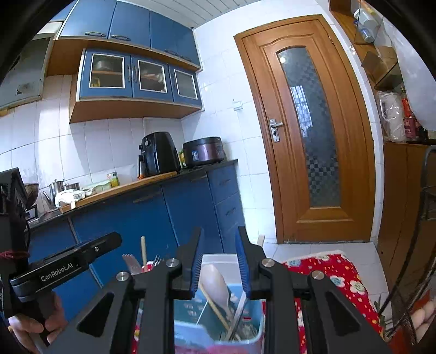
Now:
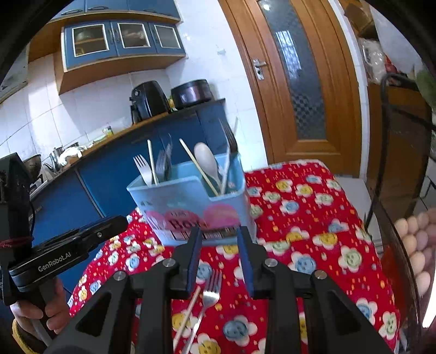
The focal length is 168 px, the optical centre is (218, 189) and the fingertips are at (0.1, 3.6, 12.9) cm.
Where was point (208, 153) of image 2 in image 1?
[218, 277]
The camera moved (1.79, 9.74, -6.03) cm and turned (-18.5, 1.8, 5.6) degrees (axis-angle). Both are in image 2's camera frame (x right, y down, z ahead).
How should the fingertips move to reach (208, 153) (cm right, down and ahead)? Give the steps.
Match in image 1: (218, 277)
Lens distortion: too large to triangulate
Depth by eye ≈ 24.9 cm
Right of the camera ≈ -1.6 cm
Down from the camera ≈ -5.5 cm
From the fingertips = (right, down, depth) - fingertips = (-1.6, -5.5, 24.9) - (0.1, 3.6, 12.9) = (-1.7, -9.1, 12.0) cm
Would closing now pinch that exact spot? no
